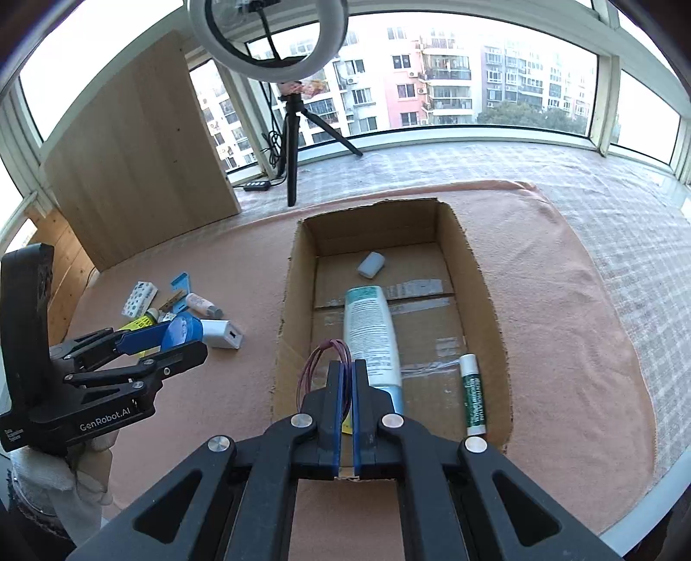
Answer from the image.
The camera's distance to the small white block at x=371, y=264 comes out to 29.4 centimeters.
The camera's distance to the box at x=288, y=311 comes out to 23.5 centimeters.
The camera's distance to the white tube at x=371, y=332 comes out to 23.1 centimeters.
